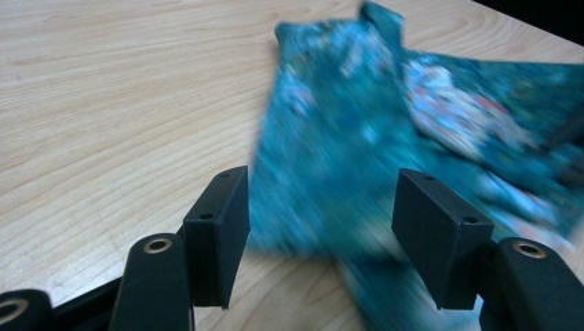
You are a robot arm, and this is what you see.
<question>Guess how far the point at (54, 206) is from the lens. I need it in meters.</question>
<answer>0.129</answer>
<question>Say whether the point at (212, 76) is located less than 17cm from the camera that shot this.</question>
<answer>No.</answer>
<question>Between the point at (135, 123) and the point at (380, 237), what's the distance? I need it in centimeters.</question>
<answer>14.4</answer>
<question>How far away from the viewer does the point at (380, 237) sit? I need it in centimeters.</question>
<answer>12.0</answer>
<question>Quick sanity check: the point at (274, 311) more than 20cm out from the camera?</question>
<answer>No.</answer>
